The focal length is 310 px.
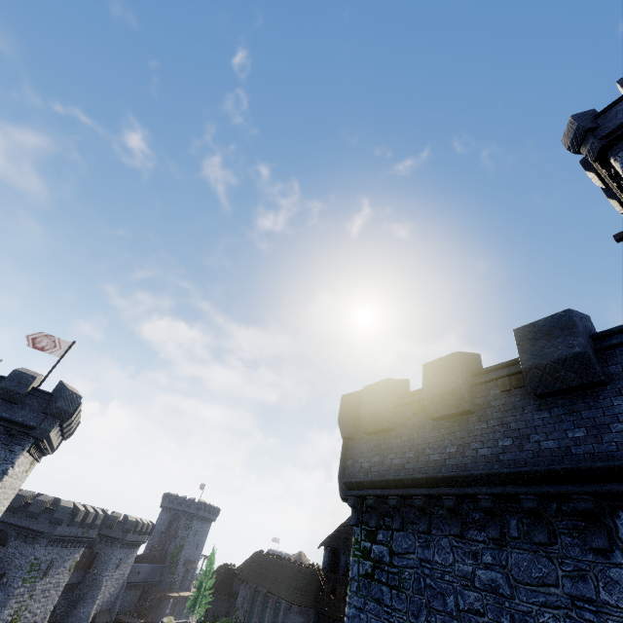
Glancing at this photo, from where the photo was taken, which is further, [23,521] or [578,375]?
[23,521]

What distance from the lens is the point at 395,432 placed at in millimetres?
10672

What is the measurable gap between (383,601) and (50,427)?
22.3 m

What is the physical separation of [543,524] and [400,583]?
433 cm

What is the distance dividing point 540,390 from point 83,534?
5516 centimetres

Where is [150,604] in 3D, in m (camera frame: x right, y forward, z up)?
(-33.94, 65.62, -61.63)

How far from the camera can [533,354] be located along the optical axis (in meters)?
7.52

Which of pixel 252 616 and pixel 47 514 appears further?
pixel 252 616

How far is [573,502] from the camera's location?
20.1 feet

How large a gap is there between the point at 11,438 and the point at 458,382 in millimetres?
25516

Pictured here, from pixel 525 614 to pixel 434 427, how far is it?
415 centimetres

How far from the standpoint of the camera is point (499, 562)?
6930 mm

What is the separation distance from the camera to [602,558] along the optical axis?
5699 mm

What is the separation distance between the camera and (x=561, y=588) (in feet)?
19.5

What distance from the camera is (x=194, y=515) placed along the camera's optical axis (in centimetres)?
7525

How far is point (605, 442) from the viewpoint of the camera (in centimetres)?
606

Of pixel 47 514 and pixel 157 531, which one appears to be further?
pixel 157 531

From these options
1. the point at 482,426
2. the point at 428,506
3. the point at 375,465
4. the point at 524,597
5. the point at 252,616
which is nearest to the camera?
the point at 524,597

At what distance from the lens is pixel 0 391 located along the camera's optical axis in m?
19.2

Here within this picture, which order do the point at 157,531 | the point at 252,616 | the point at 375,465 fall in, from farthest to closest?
the point at 157,531, the point at 252,616, the point at 375,465

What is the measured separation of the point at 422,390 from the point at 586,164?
18.2 meters

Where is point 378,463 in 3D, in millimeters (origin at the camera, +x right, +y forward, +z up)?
(2278, 10641, -5204)

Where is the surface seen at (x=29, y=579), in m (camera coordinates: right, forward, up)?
(-30.50, 33.72, -29.03)
